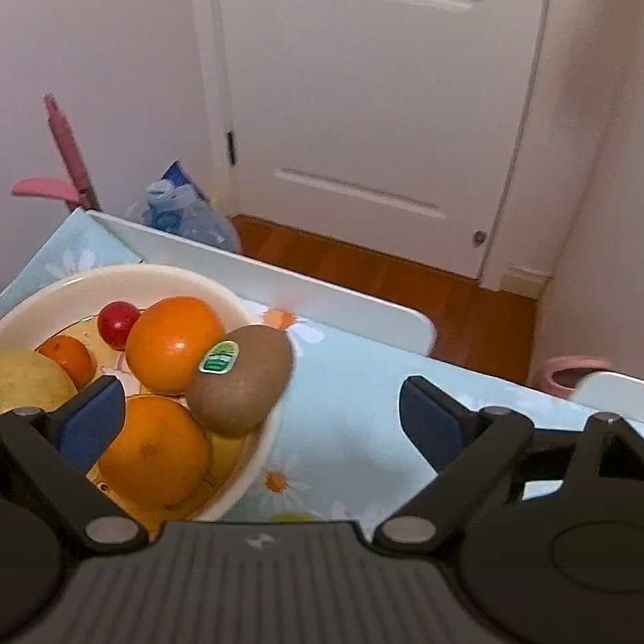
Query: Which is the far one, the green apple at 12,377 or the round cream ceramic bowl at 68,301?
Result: round cream ceramic bowl
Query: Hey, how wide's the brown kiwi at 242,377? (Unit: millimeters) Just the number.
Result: 43
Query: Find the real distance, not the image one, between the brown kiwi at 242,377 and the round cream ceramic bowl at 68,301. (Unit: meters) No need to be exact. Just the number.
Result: 0.16
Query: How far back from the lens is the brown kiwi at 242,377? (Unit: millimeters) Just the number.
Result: 239
